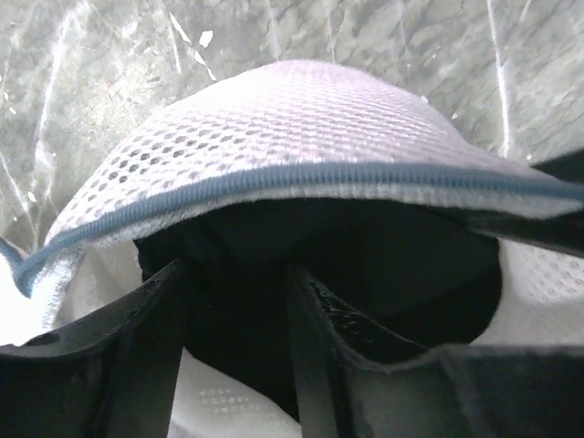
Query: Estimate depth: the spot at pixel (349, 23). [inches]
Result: 7.9in
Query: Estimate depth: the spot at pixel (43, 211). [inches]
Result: 9.1in
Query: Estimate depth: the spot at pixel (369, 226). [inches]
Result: 6.7in
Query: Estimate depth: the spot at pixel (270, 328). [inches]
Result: 6.9in
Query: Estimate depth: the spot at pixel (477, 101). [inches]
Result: 8.2in
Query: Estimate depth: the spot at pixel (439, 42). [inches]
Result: 8.0in
